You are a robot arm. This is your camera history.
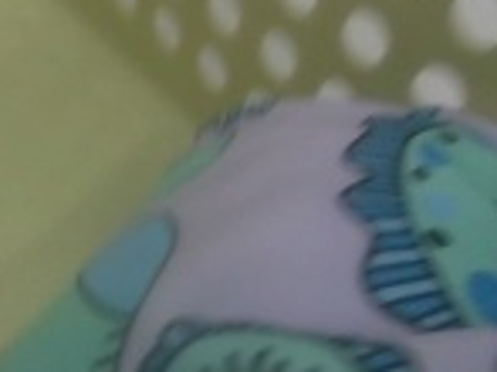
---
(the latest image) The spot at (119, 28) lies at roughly 7.0 in from the camera.
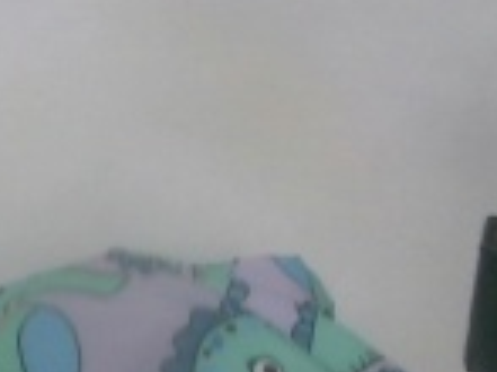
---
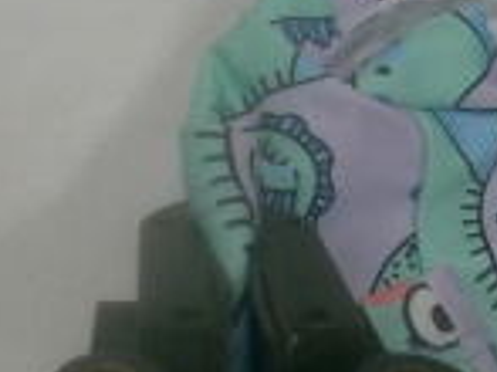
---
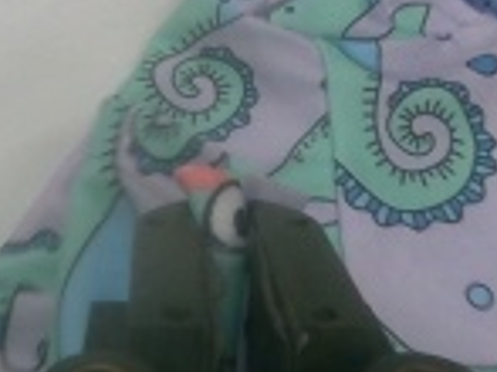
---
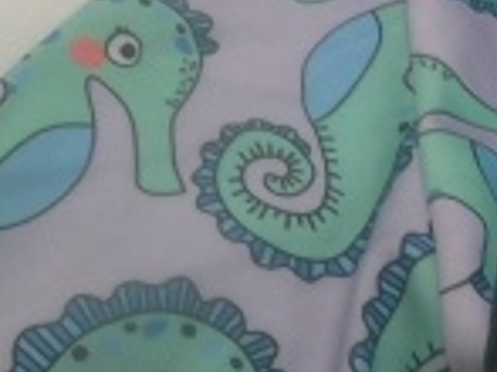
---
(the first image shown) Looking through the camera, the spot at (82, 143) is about 6.5 in away.
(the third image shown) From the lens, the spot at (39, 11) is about 6.6 in away.
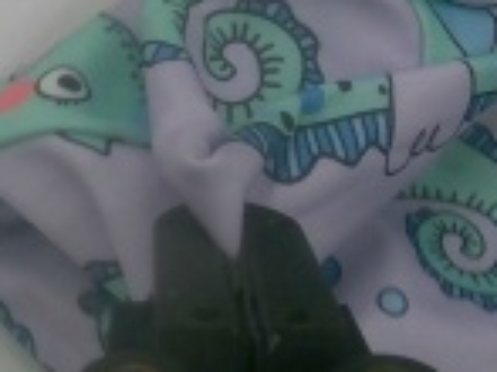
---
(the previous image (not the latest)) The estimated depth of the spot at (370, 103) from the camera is 7.1 in.
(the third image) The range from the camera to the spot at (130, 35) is 6.5 in.
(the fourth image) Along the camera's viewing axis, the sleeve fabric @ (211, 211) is 4.1 in out.
